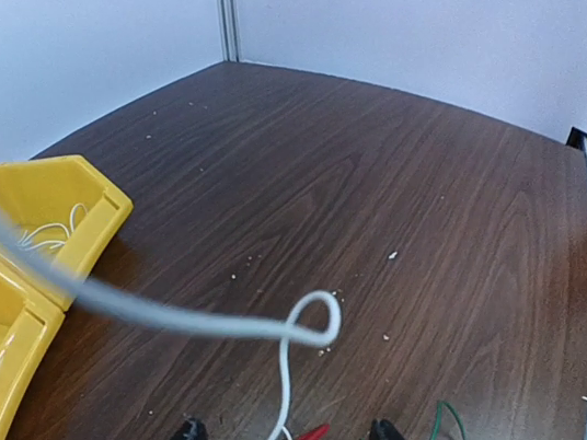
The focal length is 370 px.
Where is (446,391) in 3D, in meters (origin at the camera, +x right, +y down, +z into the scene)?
(0.094, 0.102, 0.194)

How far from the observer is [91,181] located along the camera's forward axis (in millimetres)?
280

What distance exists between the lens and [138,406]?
0.190 m

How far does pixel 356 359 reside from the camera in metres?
0.215

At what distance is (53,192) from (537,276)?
1.423 ft

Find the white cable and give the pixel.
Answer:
(334,319)

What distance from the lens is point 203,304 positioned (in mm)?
252

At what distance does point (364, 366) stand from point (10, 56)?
23.65 inches

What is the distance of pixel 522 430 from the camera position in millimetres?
166

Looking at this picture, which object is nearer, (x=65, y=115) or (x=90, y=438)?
(x=90, y=438)

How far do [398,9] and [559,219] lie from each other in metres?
0.431

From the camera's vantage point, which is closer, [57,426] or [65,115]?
[57,426]

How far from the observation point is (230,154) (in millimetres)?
413

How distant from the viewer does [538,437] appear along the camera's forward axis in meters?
0.161

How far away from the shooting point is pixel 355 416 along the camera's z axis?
0.186 metres

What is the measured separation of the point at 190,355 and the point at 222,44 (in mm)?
723

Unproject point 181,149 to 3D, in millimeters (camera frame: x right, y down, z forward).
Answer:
(-136, -87, 431)

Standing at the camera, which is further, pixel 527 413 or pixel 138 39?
pixel 138 39
